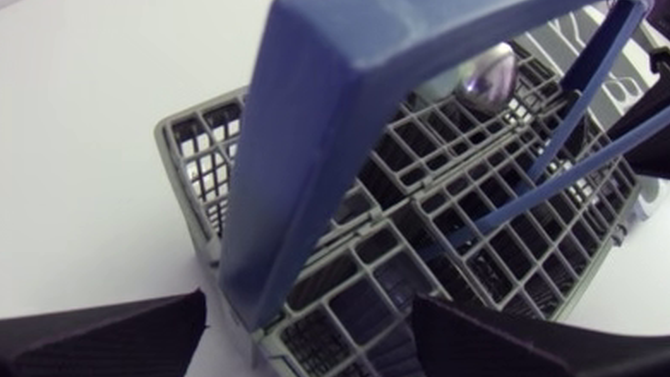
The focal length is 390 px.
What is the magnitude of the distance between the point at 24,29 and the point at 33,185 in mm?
232

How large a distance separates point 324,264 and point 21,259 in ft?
0.72

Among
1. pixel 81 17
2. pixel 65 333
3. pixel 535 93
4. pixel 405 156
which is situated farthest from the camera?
pixel 81 17

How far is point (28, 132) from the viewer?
0.24 meters

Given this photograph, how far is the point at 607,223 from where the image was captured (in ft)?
0.51

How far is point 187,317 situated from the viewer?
9.2cm

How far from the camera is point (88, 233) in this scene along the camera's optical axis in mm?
217

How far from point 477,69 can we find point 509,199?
0.06m

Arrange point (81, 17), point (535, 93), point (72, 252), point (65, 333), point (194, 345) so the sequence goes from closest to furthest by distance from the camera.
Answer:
point (65, 333) < point (194, 345) < point (535, 93) < point (72, 252) < point (81, 17)

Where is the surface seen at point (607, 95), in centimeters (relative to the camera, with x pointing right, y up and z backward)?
(32.9, 11.6, -37.7)

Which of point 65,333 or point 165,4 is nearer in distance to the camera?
point 65,333

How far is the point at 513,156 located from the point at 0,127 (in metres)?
0.38

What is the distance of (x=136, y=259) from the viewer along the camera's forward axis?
217 mm

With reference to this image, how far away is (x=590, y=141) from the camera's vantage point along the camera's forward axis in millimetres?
184

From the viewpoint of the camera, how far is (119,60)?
302 millimetres

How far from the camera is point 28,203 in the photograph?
216mm

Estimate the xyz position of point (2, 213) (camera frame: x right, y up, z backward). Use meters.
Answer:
(-0.242, -0.015, -0.206)

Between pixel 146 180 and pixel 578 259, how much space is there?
0.854ft

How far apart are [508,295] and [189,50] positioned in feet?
1.06

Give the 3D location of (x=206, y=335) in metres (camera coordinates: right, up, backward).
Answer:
(-0.074, -0.084, -0.204)

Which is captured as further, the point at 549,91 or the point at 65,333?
the point at 549,91

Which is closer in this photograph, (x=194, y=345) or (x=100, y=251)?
(x=194, y=345)

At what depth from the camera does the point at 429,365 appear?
3.63 inches
